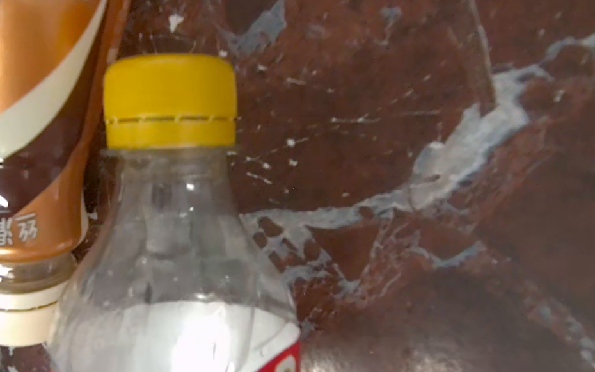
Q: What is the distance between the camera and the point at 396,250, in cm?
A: Approx. 13.2 cm
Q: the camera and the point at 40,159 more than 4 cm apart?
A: Yes
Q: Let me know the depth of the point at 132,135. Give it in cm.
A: Approx. 8.4 cm
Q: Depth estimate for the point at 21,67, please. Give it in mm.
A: Approx. 82 mm
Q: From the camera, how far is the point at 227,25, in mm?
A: Approx. 126 mm
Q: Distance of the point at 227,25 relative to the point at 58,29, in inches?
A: Approx. 2.0 in
